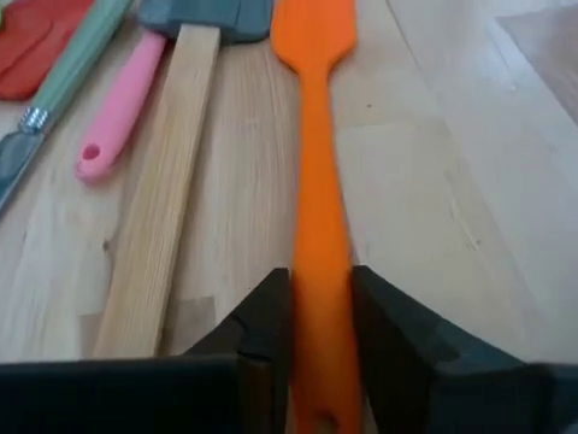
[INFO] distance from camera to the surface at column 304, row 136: 0.128 metres.
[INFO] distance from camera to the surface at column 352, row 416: 0.086 metres.
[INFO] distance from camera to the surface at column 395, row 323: 0.075 metres.
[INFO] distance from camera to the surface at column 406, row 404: 0.071 metres.
